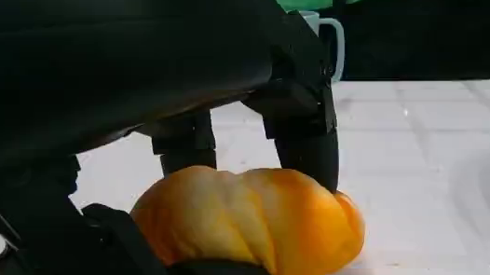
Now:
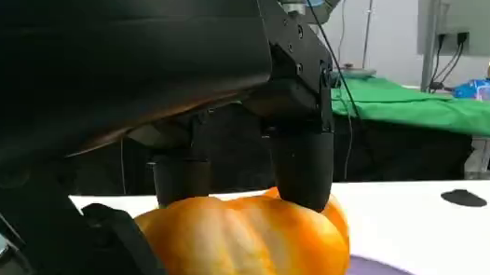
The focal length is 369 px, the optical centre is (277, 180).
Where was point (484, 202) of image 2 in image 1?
out of view
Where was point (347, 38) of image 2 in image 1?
out of view
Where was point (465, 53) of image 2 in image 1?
out of view
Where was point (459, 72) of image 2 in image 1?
out of view
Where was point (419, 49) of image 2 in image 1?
out of view
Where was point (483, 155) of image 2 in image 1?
out of view
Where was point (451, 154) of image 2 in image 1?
out of view
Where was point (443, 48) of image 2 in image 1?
out of view
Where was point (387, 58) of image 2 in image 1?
out of view
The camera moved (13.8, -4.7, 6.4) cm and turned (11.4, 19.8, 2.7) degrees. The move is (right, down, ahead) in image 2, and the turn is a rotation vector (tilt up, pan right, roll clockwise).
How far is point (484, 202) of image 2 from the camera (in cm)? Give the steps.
Match in image 1: out of view, so can't triangulate
Depth ~ 51.9 cm
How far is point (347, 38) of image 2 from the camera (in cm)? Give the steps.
Match in image 1: out of view, so can't triangulate
Depth ~ 201.2 cm
